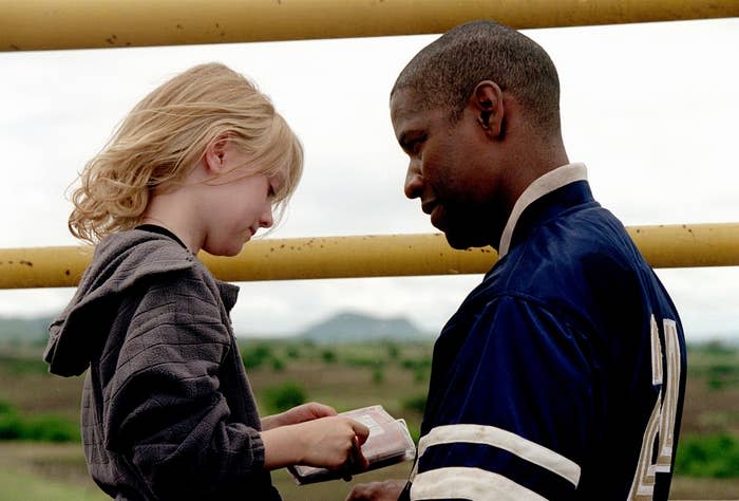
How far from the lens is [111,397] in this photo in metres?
1.37

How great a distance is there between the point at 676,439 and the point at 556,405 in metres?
0.32

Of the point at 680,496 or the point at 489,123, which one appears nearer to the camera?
the point at 489,123

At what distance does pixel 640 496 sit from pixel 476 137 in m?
0.46

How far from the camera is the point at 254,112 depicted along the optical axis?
1.66 m

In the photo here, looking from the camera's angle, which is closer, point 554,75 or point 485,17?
point 554,75

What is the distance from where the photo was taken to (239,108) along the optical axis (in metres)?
1.65

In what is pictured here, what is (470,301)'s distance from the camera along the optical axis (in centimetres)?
126

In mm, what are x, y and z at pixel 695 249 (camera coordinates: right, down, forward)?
(540, -1, 1867)

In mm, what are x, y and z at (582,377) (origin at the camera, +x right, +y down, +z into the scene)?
(223, 134, 1183)

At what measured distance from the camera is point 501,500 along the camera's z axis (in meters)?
1.14

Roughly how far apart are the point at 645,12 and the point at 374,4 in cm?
44

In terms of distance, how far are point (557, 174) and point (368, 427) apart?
18.1 inches

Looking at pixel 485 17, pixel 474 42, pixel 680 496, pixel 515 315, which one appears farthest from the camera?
pixel 680 496

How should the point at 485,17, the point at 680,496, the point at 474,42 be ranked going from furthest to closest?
1. the point at 680,496
2. the point at 485,17
3. the point at 474,42

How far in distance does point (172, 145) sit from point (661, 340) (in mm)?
717

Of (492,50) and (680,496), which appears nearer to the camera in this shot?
(492,50)

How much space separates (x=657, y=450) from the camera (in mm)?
1334

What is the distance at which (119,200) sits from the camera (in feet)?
5.21

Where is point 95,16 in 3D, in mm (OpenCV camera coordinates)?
(-447, -382, 1840)

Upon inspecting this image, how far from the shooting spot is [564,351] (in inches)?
46.7

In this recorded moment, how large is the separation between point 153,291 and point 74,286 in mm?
576

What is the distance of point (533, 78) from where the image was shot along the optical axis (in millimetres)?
1396
